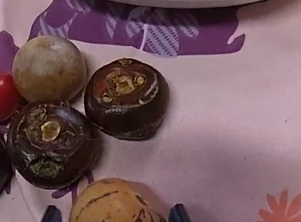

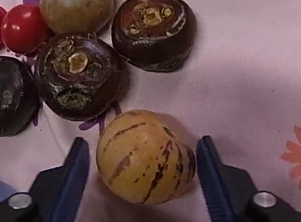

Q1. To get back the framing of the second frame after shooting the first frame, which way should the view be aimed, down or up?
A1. down

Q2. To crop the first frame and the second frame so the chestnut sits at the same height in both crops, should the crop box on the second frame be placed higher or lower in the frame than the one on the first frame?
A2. higher

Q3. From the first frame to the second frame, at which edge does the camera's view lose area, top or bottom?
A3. top

